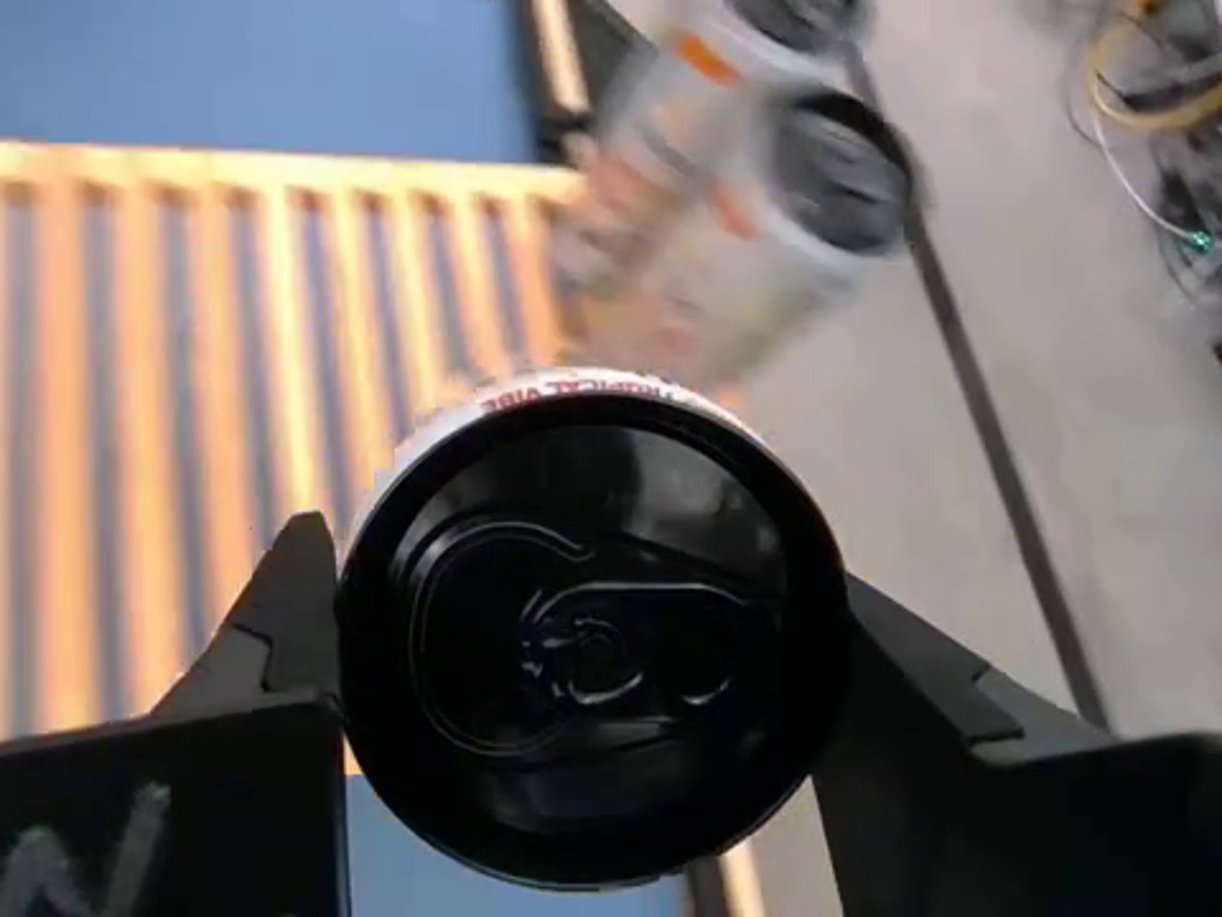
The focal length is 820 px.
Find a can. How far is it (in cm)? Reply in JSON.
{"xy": [772, 245], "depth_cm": 22.5}
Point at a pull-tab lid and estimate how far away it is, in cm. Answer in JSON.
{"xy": [596, 610], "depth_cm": 9.0}
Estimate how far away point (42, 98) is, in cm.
49.0
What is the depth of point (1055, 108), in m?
2.198
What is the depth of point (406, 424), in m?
0.329
